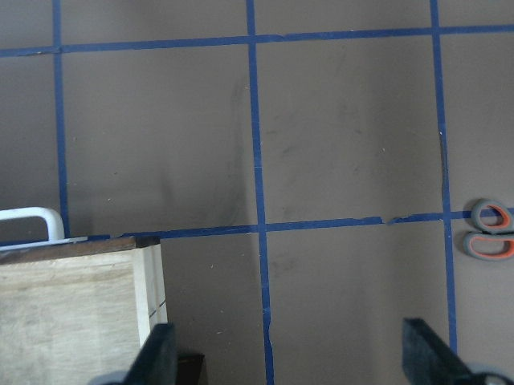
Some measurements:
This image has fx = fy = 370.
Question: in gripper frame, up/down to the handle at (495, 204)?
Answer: Estimate: 11 mm up.

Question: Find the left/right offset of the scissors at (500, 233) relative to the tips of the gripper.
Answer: Roughly 299 mm to the right for the scissors at (500, 233).

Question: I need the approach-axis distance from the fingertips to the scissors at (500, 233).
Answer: The scissors at (500, 233): 323 mm.

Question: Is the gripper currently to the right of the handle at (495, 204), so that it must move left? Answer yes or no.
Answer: no

